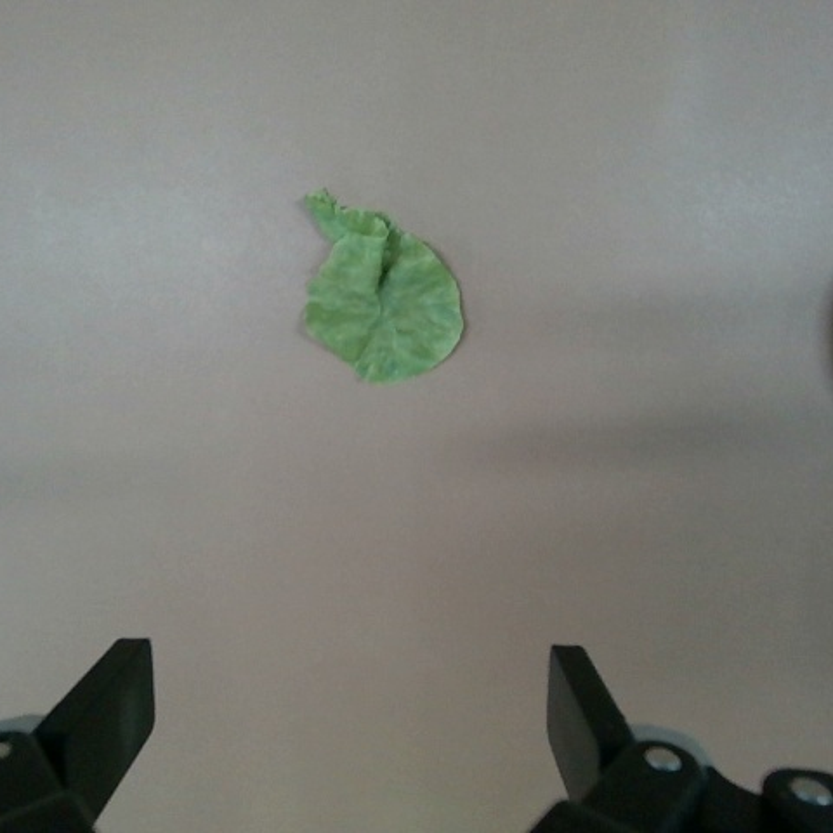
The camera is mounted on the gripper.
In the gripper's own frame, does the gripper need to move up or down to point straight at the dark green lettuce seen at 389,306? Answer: up
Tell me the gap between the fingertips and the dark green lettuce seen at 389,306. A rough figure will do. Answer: 363 millimetres
